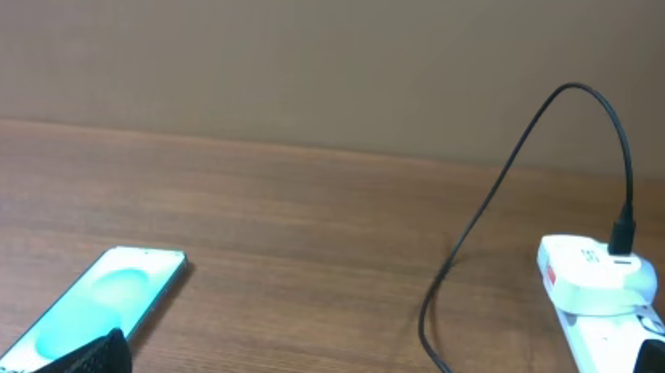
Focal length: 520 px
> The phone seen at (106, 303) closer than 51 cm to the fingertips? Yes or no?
Yes
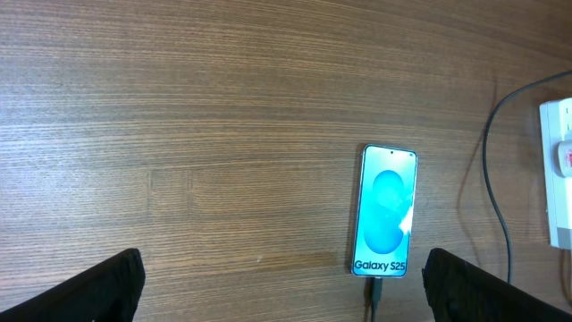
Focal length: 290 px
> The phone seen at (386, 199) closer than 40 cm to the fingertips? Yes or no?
Yes
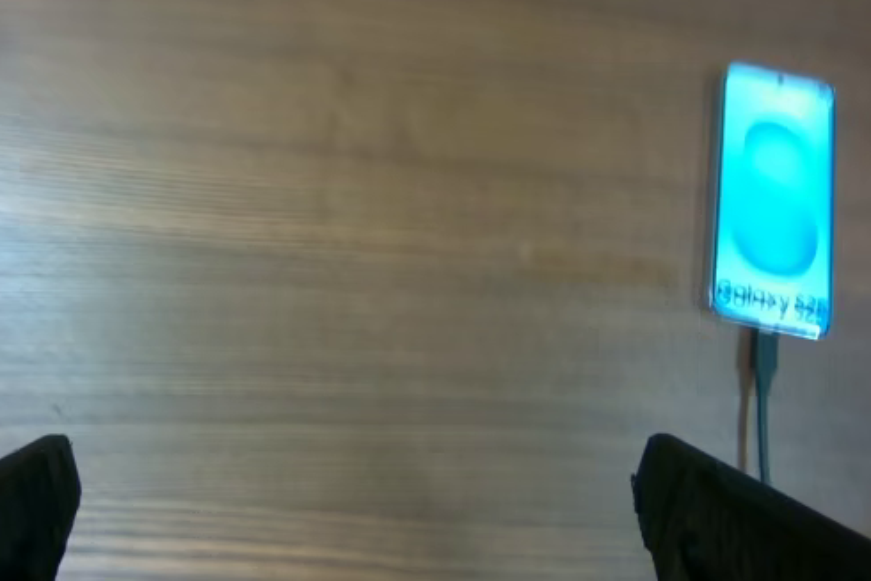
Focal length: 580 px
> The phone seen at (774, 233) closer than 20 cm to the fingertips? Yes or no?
No
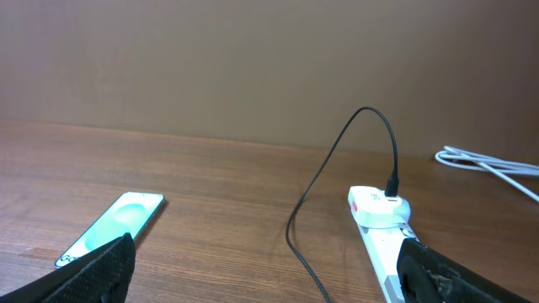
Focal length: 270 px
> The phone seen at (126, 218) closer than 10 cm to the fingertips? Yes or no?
No
